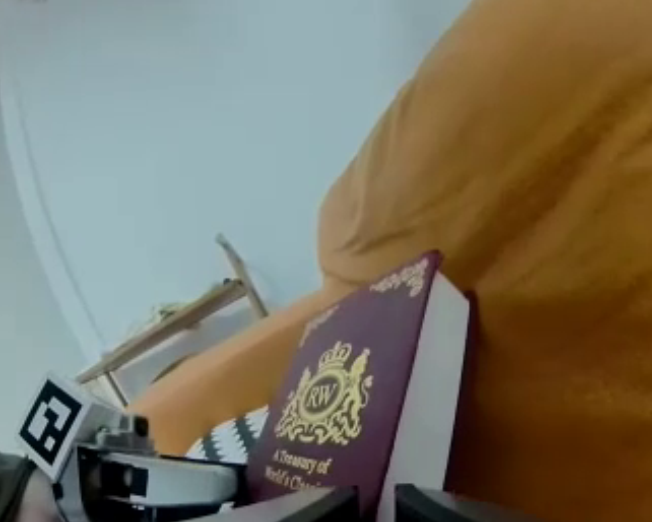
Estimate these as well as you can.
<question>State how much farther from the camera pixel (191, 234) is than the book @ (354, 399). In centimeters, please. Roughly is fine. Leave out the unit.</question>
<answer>107</answer>
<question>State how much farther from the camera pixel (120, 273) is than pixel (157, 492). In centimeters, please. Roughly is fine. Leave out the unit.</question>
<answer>98</answer>
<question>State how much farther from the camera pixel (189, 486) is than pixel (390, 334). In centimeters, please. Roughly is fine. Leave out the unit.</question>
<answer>3</answer>
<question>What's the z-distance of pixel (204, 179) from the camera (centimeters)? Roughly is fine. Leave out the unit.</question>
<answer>124</answer>
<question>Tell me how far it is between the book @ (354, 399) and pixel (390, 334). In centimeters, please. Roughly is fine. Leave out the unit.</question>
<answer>4</answer>
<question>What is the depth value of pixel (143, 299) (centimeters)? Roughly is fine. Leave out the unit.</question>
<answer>114</answer>
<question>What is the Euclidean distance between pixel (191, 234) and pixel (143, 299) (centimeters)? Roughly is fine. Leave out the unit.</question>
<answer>31</answer>
